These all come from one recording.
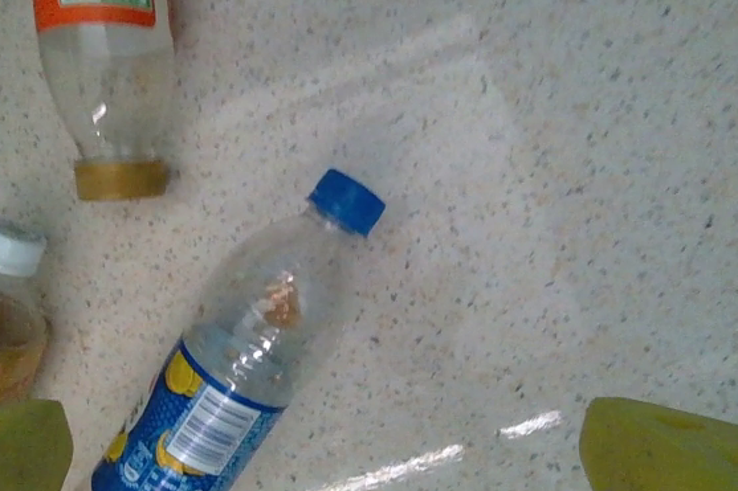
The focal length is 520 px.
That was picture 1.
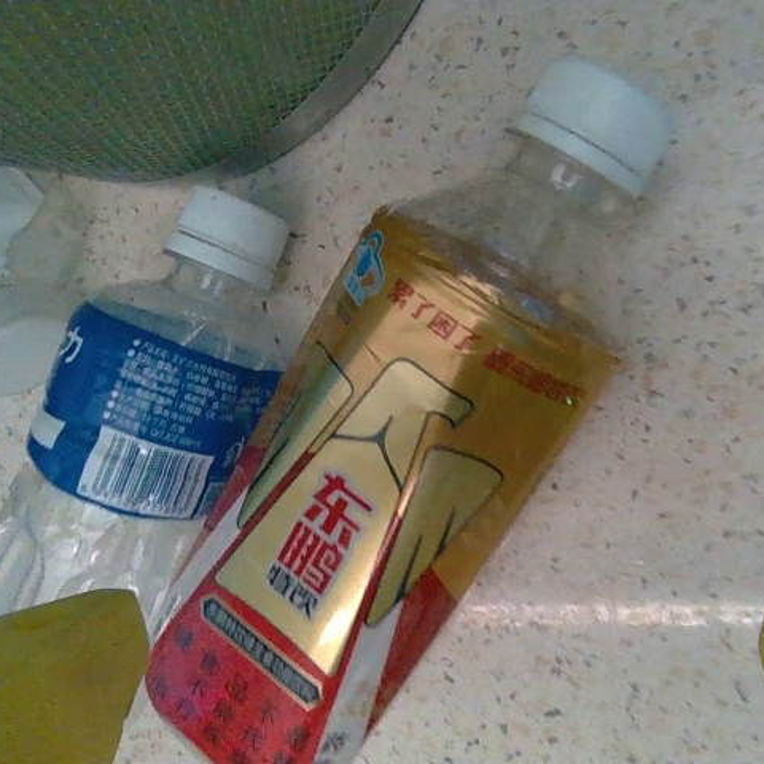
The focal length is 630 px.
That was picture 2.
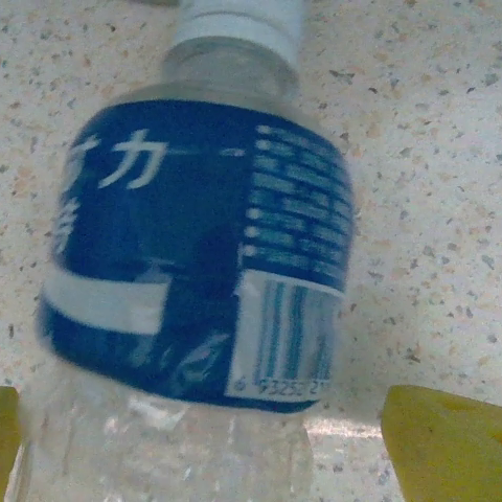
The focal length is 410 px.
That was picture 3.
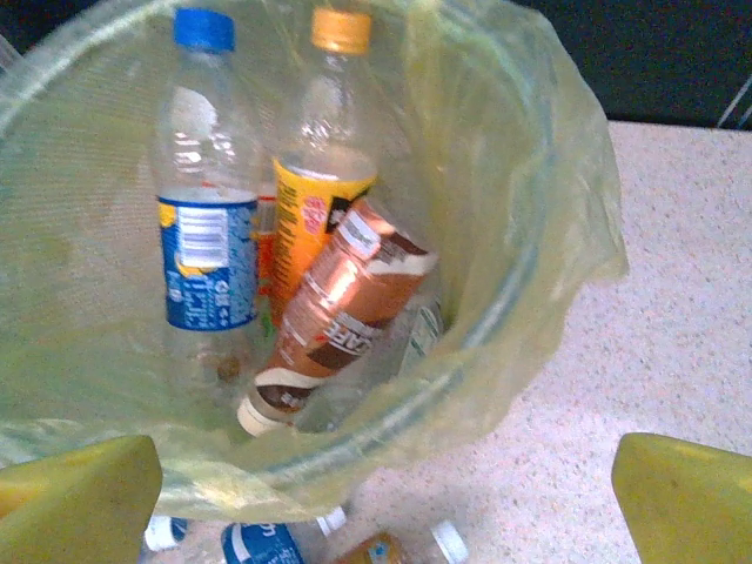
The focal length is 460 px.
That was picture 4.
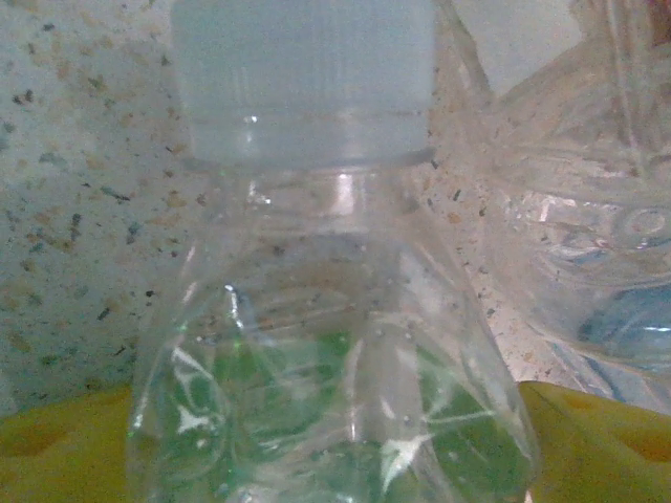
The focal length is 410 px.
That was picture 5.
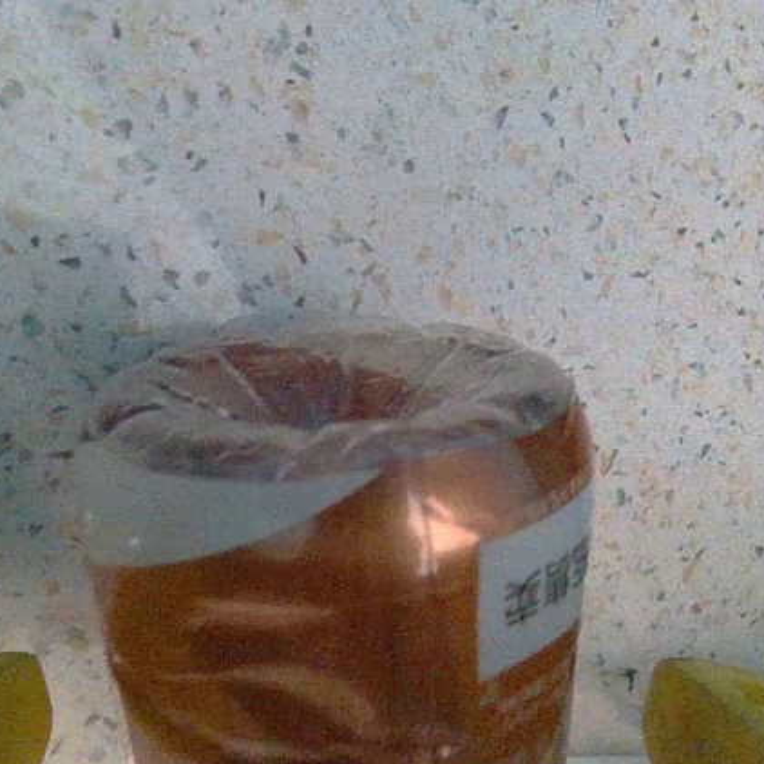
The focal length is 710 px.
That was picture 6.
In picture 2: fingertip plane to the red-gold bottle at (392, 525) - 1.2 inches
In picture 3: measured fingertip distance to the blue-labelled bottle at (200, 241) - 1.9 inches
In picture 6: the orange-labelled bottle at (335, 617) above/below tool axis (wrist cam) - up 1.1 inches
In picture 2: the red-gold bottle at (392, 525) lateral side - left
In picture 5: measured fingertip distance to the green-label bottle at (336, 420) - 1.1 inches
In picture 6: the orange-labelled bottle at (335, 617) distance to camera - 2.6 inches
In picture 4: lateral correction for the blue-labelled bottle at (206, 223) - left
